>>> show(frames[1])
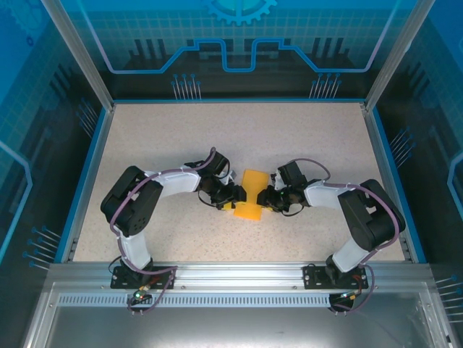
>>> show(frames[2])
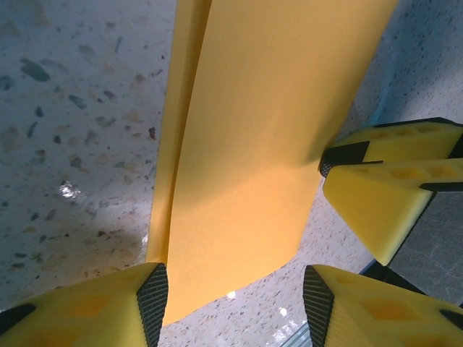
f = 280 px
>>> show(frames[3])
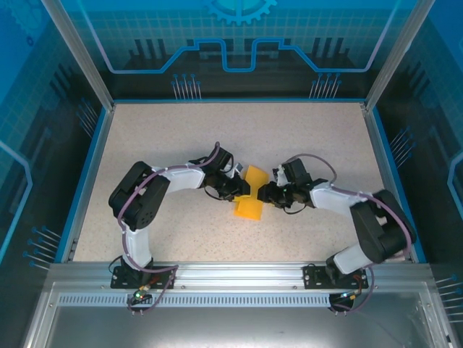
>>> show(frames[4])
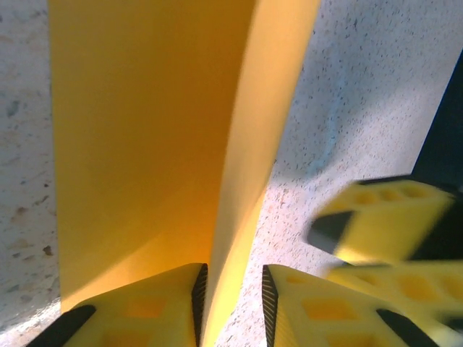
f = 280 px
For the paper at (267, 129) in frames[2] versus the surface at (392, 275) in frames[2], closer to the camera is the paper at (267, 129) in frames[2].
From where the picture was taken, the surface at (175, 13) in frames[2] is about 66 millimeters away.
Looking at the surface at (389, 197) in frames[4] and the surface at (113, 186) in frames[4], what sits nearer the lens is the surface at (113, 186) in frames[4].
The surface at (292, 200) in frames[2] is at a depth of 145 millimeters.
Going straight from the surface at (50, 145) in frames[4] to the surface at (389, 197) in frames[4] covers 141 millimeters.
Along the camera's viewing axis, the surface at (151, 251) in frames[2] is 97 millimeters out.
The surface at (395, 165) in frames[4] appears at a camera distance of 389 millimeters.
